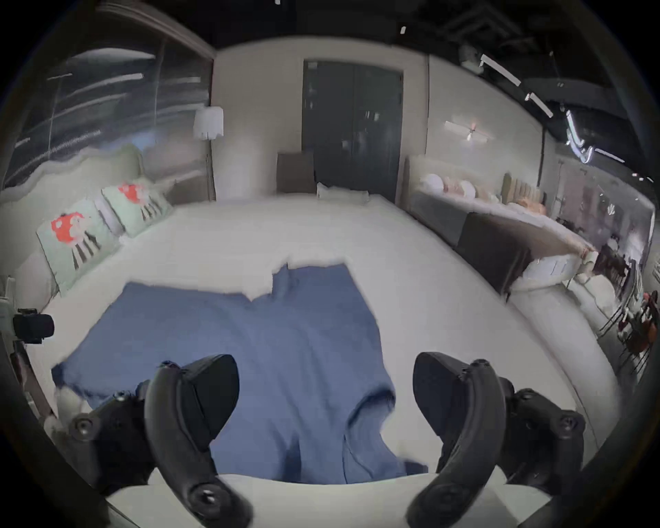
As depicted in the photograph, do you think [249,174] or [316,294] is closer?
[316,294]

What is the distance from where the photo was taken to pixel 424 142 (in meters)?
2.413

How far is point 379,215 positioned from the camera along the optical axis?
2.941ft

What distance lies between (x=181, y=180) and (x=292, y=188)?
4.526 ft

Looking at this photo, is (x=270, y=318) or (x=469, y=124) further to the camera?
(x=469, y=124)

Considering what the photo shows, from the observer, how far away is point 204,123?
1455 millimetres

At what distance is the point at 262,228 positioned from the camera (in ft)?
2.307

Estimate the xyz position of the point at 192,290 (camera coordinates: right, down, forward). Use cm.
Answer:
(-30.7, 5.7, 36.5)

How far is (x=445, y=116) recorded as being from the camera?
2.143 m

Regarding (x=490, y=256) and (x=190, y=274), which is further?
(x=490, y=256)

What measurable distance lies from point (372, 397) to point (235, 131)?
3123mm

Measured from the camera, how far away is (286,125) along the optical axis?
2203 millimetres

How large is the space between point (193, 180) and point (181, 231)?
1.876 m

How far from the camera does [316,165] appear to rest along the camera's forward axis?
8.337 feet

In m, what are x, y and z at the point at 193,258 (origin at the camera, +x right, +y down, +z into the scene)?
(-0.409, -0.021, 0.496)

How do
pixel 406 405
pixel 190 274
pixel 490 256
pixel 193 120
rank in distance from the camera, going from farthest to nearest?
pixel 193 120, pixel 490 256, pixel 190 274, pixel 406 405

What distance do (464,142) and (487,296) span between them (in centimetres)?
346.2

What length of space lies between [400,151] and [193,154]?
9.501ft

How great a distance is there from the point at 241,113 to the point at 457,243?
3127 millimetres

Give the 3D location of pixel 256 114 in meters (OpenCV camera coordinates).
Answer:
(-1.020, -2.085, 2.052)

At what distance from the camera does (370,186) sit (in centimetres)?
276.7

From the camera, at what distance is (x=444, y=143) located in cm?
238.1

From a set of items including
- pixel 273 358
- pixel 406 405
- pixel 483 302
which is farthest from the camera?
pixel 483 302
